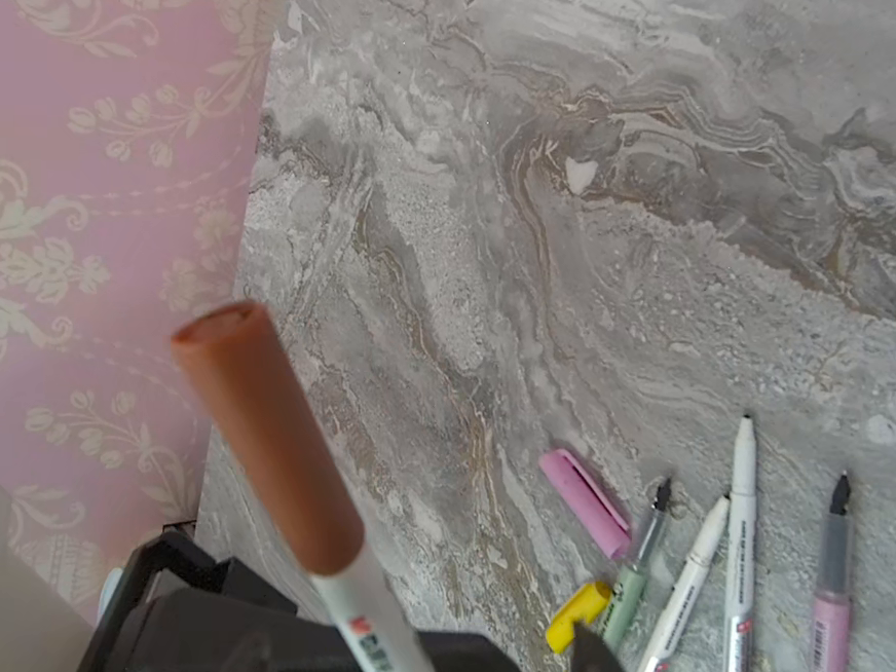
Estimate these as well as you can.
Seen by the camera, which item is not farther left, the pink cap at pixel 563,467 or the brown cap at pixel 227,347?
=> The pink cap.
If the brown cap at pixel 227,347 is struck on the side facing toward the pink cap at pixel 563,467, which way does it get knocked from the camera's view, right or left?
=> Left.
If this photo were rotated 180 degrees, which would then sit nearer the bottom edge, the brown cap at pixel 227,347 or the pink cap at pixel 563,467?
=> The brown cap.
